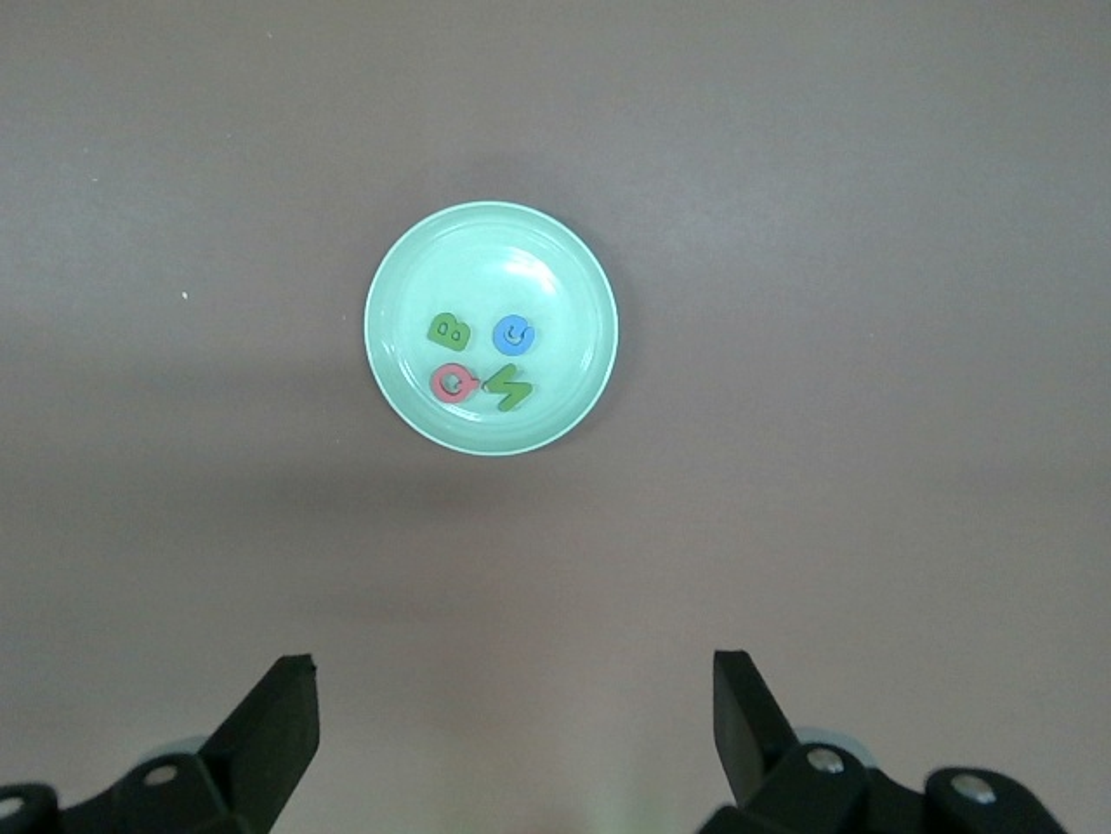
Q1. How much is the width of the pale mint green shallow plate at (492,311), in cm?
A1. 19.9 cm

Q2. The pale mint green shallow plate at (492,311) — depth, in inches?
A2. 21.4 in

